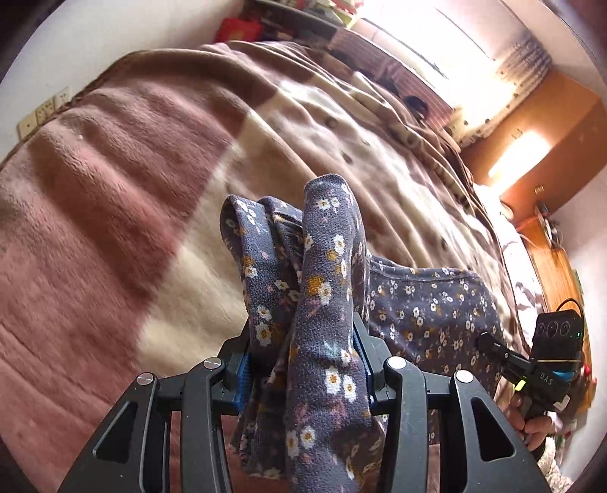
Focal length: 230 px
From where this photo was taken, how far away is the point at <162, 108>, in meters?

I'd say 0.20 m.

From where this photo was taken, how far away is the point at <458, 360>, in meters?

I'd say 0.18 m.

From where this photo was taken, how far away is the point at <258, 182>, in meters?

I'd say 0.27 m.

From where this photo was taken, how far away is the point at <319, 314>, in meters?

I'd say 0.08 m.

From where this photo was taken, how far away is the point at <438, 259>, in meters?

I'd say 0.44 m.

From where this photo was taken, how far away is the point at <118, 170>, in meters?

I'd say 0.16 m.

